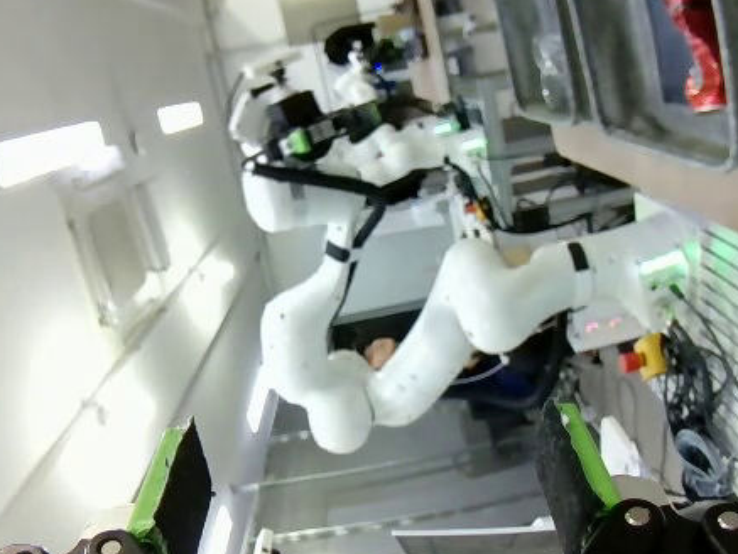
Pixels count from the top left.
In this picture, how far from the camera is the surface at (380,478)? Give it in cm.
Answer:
Its depth is about 433.0 cm.
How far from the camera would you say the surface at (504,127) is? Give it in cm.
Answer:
Around 252.7 cm.
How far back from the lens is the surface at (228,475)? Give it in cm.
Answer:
399.7 cm.
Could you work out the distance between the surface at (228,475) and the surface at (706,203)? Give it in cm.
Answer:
~392.2 cm
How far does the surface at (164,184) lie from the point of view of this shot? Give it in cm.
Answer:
Roughly 420.6 cm from the viewpoint.
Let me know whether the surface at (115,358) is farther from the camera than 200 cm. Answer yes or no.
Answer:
Yes.
